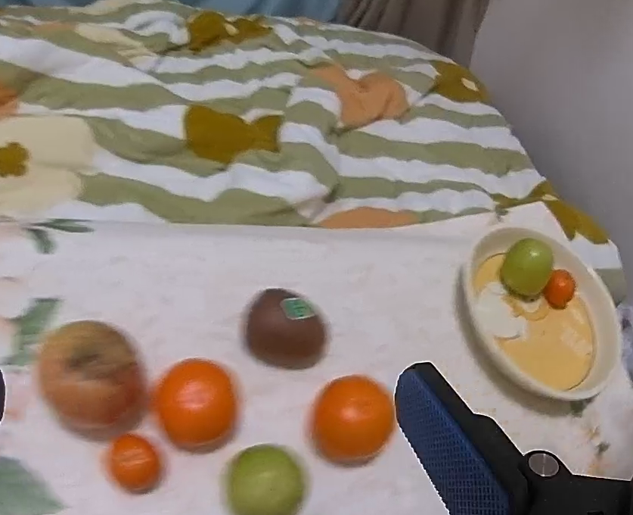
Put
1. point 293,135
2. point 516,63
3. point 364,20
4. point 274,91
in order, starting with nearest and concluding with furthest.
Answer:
point 293,135
point 274,91
point 516,63
point 364,20

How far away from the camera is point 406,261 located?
0.45 meters

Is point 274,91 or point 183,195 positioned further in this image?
point 274,91

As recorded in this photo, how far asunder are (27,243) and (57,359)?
0.17 metres

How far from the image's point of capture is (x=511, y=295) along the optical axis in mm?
440

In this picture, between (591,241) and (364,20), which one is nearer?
(591,241)

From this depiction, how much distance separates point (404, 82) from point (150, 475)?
3.294 ft

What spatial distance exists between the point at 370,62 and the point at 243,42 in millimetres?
325

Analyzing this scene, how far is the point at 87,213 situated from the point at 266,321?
0.43 meters

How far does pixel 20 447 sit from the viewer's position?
249 mm

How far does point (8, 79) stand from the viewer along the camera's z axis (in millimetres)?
687

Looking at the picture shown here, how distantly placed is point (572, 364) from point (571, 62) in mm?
911

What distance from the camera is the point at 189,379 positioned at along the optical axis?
275 mm

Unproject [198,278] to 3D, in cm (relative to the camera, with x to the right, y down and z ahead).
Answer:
(-9.8, 1.8, 37.8)

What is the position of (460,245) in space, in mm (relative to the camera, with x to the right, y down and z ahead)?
(155, -12, 481)

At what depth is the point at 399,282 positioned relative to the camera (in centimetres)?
42.6

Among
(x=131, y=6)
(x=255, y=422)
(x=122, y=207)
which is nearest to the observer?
(x=255, y=422)

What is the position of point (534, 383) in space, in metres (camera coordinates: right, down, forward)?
(0.184, 0.102, 0.344)

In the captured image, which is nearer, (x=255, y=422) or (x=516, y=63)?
(x=255, y=422)

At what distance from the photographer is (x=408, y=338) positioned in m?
0.39

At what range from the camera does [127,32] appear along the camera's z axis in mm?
920

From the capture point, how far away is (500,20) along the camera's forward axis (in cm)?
121.3

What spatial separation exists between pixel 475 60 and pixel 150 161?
45.14 inches
